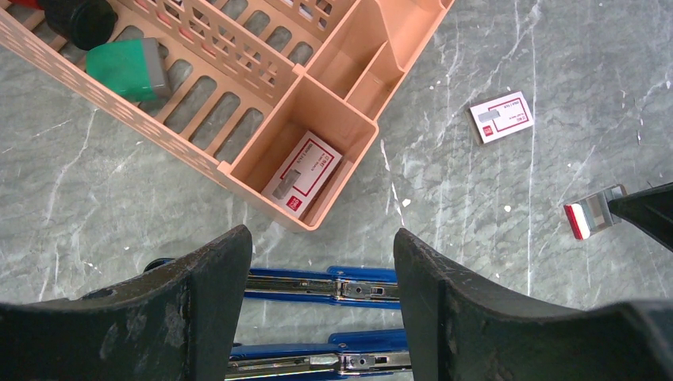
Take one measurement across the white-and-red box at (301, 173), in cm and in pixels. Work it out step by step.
True span ≈ 3.8 cm
Endpoints: (284, 161), (321, 188)
Apparent span = sqrt((321 - 284)^2 + (188 - 161)^2) = 46 px
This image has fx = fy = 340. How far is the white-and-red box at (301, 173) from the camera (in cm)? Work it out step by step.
Distance = focal length * true span / apparent span = 340 * 3.8 / 46 = 28.1 cm
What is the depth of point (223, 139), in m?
0.288
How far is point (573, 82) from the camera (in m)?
0.393
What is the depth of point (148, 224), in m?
0.269
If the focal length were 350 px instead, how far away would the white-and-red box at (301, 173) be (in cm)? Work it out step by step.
Distance = focal length * true span / apparent span = 350 * 3.8 / 46 = 28.9 cm
